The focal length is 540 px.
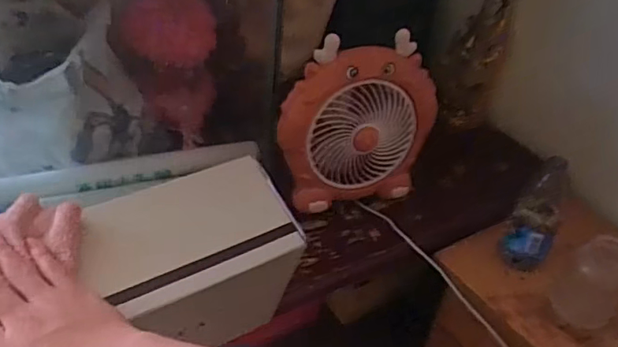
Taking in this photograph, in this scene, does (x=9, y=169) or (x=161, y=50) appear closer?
(x=9, y=169)

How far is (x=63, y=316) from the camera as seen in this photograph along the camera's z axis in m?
0.413

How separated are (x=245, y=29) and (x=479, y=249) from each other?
21.08 inches

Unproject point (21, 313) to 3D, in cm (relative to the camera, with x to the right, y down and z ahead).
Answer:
(-21.9, 10.7, 41.3)

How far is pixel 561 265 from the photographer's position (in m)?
0.780

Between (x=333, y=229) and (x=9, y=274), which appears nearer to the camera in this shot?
(x=9, y=274)

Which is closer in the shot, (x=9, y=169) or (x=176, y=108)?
(x=9, y=169)

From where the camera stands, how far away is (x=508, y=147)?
3.317 feet

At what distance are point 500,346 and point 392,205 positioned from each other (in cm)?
27.3

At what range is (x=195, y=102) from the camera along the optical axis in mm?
914

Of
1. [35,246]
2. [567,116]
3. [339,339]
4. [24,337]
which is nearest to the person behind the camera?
[24,337]

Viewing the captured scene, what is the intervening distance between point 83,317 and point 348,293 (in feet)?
2.866

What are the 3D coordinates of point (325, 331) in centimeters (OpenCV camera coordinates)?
(3.9, 36.4, 124.9)

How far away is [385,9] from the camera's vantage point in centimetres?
109.9

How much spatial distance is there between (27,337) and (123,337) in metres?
0.073

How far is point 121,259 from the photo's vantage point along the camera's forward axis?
488mm

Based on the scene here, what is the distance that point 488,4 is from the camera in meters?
0.970

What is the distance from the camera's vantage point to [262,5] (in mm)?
914

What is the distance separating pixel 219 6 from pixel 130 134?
0.864 ft

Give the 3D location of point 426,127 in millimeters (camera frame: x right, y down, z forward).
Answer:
(178, -70, 827)

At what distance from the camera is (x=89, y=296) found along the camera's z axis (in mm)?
438

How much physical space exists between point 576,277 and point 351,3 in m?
0.680

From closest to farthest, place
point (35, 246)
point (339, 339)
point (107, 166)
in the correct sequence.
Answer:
point (35, 246), point (107, 166), point (339, 339)
